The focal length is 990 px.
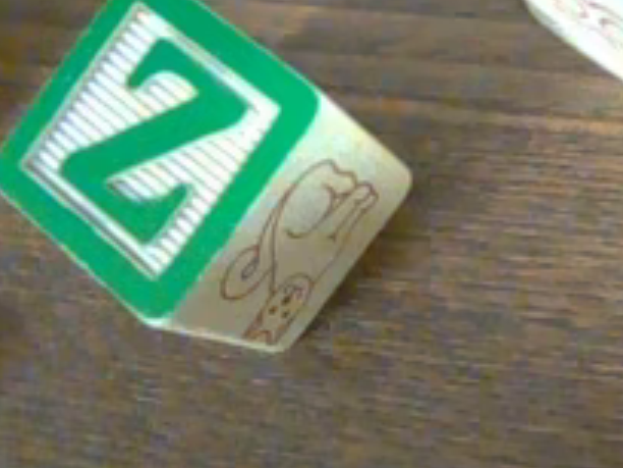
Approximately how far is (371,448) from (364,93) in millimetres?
49

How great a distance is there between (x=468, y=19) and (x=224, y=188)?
4.7 centimetres

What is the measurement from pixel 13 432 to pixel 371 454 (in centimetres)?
5.4

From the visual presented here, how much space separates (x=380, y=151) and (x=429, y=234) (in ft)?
0.050

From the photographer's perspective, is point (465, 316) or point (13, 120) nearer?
point (465, 316)

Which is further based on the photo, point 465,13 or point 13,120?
point 13,120

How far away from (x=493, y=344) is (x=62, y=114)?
5.7 cm

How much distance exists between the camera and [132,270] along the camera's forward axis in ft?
0.370

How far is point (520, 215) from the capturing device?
0.128 m

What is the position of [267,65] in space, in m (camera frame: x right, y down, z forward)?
(-0.004, -0.018, 0.112)

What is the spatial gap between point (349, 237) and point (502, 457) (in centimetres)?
3.4

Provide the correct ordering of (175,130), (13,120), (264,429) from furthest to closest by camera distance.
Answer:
(13,120) → (264,429) → (175,130)

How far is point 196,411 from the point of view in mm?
140

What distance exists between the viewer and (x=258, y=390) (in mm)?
138

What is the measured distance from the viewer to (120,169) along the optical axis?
11.6 centimetres

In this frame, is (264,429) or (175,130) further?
(264,429)

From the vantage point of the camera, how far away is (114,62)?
120 mm

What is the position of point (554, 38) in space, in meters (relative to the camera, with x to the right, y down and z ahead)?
(0.032, -0.026, 0.132)

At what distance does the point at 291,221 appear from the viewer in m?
0.116

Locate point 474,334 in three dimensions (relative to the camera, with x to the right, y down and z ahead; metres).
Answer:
(0.021, 0.013, 0.127)

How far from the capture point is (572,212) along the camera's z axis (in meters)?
0.125

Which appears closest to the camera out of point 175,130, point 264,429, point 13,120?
point 175,130

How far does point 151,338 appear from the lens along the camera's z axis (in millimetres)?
146
